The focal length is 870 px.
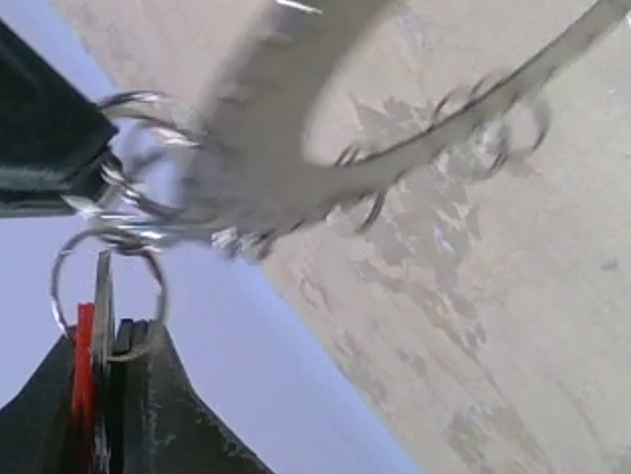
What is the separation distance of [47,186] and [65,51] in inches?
28.28

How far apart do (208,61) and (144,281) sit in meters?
0.230

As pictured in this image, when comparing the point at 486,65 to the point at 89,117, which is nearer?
the point at 89,117

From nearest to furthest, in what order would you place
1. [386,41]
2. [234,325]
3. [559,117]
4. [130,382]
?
[130,382], [559,117], [386,41], [234,325]

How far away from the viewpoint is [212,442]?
94 mm

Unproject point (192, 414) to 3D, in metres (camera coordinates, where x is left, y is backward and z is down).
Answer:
(0.015, -0.102, 0.021)

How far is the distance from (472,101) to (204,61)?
0.826 ft

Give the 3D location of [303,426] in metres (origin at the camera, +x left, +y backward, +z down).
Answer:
(0.014, -0.736, 0.156)

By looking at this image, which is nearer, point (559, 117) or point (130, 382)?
point (130, 382)

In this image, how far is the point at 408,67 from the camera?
44.5cm

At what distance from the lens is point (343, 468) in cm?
73.1

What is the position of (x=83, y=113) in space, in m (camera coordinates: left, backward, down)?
(0.035, -0.127, -0.019)

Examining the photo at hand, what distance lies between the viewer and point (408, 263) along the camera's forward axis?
0.548 metres

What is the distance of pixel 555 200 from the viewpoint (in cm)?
42.2

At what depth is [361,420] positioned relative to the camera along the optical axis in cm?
74.9

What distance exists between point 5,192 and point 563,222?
1.104 feet

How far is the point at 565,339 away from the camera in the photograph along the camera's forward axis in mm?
474

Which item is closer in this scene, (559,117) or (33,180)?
(33,180)

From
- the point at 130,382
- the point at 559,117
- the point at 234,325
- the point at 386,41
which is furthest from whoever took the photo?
the point at 234,325

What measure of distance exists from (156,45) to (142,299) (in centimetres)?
22.3

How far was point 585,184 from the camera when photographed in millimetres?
402

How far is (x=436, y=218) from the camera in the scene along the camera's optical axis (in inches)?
19.70

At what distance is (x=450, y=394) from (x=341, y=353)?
0.121 meters
